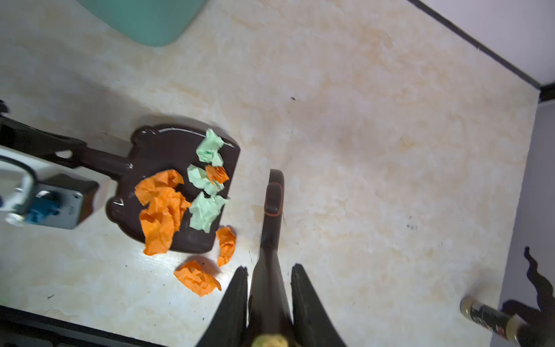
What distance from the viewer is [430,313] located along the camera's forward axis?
379mm

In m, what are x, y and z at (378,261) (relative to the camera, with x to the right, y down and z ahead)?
(0.203, 0.169, 0.362)

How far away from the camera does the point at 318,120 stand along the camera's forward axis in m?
0.352

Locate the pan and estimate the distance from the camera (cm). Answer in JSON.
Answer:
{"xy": [168, 150], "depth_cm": 28.9}

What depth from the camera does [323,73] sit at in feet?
1.176

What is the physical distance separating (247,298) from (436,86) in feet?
1.752

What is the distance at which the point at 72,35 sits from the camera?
281 mm

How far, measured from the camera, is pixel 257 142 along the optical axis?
1.075ft

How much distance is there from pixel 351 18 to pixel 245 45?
0.712 ft

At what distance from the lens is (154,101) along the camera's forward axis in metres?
0.299

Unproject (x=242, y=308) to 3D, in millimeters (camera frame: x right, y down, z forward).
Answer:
(-9, 45, 64)

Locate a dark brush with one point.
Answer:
(272, 210)

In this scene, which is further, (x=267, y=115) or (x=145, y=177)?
(x=267, y=115)

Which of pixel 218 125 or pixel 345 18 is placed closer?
pixel 218 125

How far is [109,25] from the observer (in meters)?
0.289

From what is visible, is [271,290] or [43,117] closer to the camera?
[271,290]

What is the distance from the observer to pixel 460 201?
1.335 feet

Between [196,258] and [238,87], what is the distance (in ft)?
0.872

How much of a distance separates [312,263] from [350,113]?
0.265 metres
